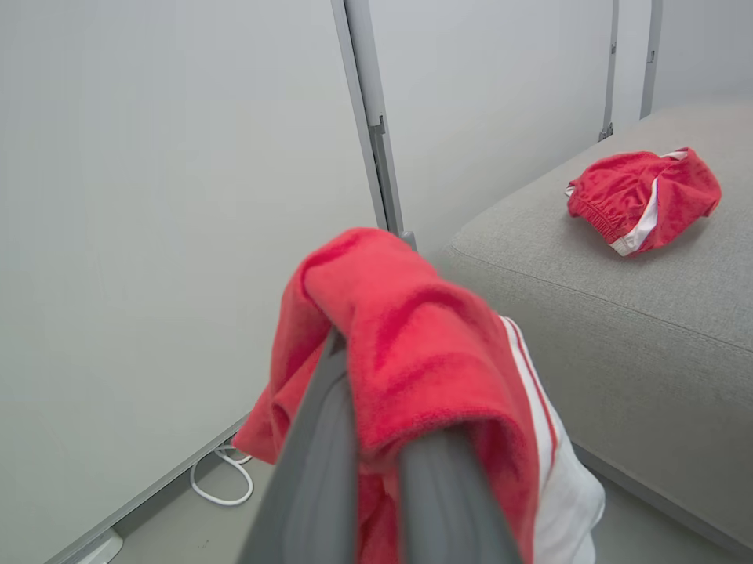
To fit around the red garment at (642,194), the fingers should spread 14 centimetres.
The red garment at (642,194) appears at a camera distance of 42 centimetres.
